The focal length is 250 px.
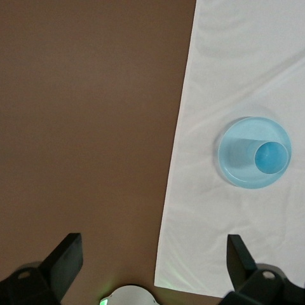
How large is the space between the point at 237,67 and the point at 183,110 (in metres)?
0.165

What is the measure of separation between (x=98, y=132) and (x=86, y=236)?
295 mm

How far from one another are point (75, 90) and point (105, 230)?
0.378 meters

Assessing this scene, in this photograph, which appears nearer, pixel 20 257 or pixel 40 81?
pixel 40 81

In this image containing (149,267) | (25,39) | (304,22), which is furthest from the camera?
(149,267)

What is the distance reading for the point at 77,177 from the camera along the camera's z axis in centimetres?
66.3

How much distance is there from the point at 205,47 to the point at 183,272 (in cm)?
60.6

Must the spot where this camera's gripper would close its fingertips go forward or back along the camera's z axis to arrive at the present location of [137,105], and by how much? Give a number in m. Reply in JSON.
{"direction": "forward", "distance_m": 0.452}

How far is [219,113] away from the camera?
23.74 inches

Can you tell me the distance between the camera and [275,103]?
58.8 centimetres

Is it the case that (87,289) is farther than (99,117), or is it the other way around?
(87,289)

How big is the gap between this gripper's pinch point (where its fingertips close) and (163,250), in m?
0.565

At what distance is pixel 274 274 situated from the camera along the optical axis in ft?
0.331

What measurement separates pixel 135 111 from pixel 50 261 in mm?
522

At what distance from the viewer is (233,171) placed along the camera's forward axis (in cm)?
62.2

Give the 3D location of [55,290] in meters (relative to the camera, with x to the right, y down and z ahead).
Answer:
(-0.048, 0.069, 0.125)

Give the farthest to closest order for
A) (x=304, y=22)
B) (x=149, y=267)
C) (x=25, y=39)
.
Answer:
(x=149, y=267) > (x=25, y=39) > (x=304, y=22)

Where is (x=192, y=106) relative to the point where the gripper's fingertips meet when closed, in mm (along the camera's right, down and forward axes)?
(97, -178, 441)

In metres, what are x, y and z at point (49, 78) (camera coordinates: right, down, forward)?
(-0.252, -0.181, 0.621)

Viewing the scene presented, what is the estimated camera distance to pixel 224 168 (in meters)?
0.620

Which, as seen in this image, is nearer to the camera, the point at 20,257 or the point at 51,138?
the point at 51,138

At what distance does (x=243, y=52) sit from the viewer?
1.876ft

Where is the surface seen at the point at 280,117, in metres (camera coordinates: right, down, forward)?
(0.320, -0.087, 0.593)

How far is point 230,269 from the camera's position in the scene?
0.136 metres

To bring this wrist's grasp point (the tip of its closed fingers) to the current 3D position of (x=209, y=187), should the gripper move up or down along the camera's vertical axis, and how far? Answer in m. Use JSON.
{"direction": "down", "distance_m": 0.029}

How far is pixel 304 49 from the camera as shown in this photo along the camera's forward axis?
0.559 meters

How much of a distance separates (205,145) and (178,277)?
0.390m
